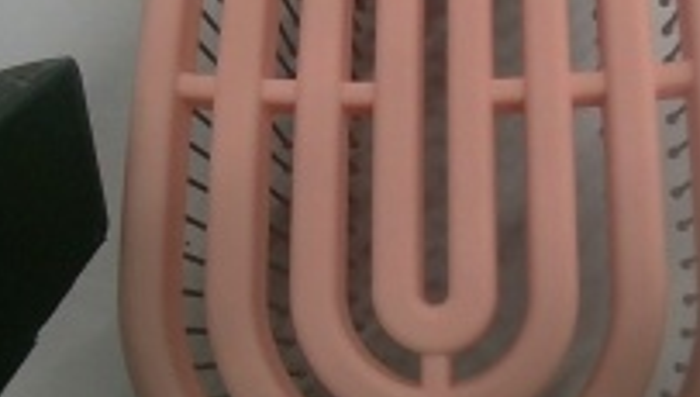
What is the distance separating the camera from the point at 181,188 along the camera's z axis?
3.73 inches

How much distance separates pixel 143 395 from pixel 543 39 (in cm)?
6.4

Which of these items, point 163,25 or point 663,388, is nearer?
point 163,25

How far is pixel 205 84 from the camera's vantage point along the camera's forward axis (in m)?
0.094

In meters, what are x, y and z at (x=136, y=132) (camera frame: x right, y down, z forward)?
(-0.026, -0.008, 0.093)

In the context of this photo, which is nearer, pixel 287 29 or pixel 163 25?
pixel 163 25

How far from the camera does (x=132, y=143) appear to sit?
0.093 metres

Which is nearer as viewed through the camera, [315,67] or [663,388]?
[315,67]

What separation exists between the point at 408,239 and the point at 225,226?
0.072 feet

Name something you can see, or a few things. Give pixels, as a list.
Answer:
- pink hairbrush [439,146]

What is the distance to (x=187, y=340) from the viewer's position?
0.307 feet

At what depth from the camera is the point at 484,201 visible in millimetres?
91

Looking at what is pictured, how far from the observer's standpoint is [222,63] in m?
0.094

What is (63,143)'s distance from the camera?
3.42 inches

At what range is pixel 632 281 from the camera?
0.084 m

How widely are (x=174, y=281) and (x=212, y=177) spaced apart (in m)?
0.013

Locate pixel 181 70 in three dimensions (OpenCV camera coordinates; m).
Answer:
(-0.021, -0.016, 0.095)

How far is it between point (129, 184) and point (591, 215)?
0.238ft
